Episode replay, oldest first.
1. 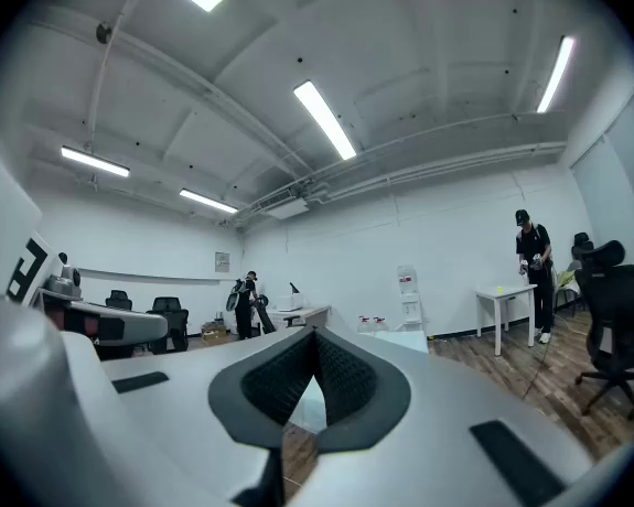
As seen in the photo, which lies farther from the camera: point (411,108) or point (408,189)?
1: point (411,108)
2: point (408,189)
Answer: 2
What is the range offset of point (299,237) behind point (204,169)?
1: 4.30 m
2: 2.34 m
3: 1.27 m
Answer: 3
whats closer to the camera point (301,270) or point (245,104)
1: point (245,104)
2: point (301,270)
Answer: 1
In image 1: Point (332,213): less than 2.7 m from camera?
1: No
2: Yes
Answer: 1
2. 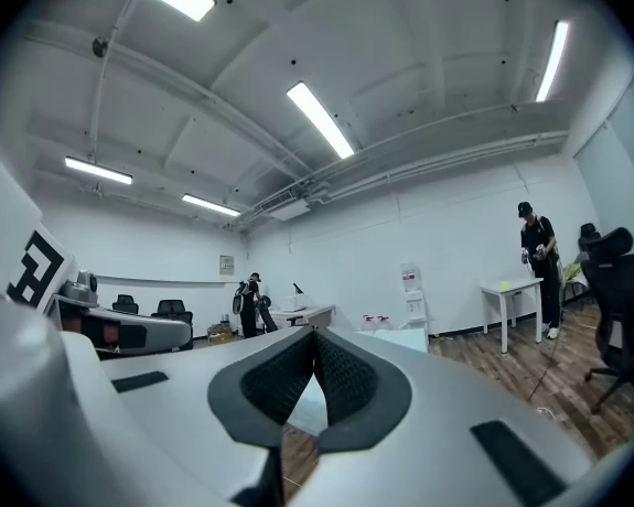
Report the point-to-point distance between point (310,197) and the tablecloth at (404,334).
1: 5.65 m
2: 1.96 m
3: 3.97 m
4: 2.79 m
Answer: 4
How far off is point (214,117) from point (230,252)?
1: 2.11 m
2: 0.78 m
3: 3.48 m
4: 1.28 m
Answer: 3
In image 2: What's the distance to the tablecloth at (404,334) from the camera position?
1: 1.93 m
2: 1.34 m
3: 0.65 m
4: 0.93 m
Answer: 4
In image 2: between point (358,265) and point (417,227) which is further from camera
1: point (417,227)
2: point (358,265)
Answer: 2
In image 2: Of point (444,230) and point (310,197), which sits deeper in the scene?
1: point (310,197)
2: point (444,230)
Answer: 1
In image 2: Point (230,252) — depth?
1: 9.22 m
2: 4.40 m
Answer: 2
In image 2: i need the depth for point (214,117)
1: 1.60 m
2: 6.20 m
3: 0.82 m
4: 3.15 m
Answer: 1
